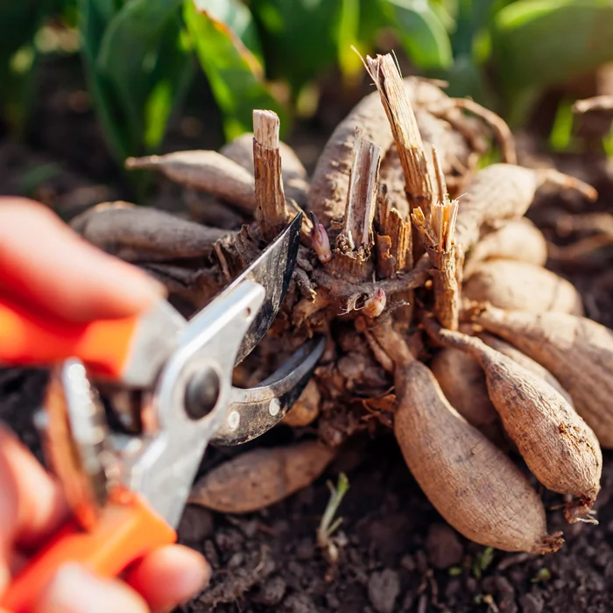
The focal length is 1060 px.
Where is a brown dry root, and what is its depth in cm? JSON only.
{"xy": [464, 467], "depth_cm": 39.9}
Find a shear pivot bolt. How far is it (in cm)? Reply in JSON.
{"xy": [201, 393], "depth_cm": 34.2}
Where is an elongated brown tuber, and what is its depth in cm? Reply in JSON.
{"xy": [538, 424], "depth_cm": 39.5}
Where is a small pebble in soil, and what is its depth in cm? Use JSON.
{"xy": [443, 546], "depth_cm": 42.8}
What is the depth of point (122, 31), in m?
0.480
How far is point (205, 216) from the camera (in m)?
0.482
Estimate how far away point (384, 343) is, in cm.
42.0
